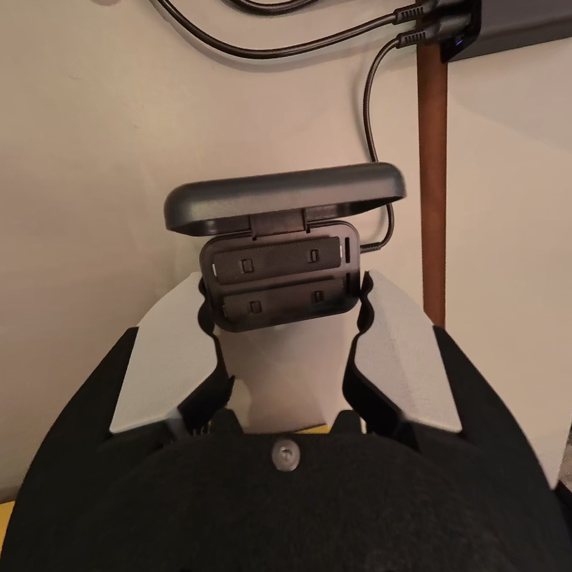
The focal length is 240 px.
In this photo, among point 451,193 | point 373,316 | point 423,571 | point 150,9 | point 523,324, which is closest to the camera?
point 423,571

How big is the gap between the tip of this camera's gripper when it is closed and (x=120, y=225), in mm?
102

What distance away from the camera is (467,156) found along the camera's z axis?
162 millimetres

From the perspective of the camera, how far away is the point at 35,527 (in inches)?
1.70

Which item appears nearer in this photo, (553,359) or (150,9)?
(150,9)

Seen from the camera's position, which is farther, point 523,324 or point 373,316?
point 523,324

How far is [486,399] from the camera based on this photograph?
0.064m

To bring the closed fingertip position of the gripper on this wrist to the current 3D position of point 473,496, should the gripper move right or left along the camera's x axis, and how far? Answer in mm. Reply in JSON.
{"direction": "right", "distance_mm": 36}

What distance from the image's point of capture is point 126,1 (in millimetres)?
114

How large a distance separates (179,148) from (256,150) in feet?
0.141

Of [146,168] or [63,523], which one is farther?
[146,168]

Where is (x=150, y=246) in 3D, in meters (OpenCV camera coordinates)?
(-0.084, -0.024, 0.148)

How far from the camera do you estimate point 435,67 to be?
0.144 m

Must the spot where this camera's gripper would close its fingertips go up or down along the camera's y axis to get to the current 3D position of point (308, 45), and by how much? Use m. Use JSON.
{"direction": "up", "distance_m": 0.114}

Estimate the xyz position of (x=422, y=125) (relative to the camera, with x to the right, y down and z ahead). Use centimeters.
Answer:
(8.7, -10.2, 15.3)

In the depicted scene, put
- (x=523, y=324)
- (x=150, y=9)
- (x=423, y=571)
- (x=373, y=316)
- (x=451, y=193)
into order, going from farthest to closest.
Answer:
(x=523, y=324) → (x=451, y=193) → (x=150, y=9) → (x=373, y=316) → (x=423, y=571)

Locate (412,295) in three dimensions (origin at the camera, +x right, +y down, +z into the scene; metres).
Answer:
(0.099, 0.008, 0.189)

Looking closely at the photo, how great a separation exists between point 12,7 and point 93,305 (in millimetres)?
146

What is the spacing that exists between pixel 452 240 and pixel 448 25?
122 mm

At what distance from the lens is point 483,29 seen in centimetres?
11.8

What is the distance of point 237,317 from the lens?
11.1cm

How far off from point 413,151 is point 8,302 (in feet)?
0.882

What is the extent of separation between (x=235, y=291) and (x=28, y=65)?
0.148 metres

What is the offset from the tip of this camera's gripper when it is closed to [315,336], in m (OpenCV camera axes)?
(0.023, 0.048, 0.042)

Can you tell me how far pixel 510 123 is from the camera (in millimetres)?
160

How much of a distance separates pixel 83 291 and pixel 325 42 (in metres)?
0.196

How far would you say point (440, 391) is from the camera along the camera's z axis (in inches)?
2.58
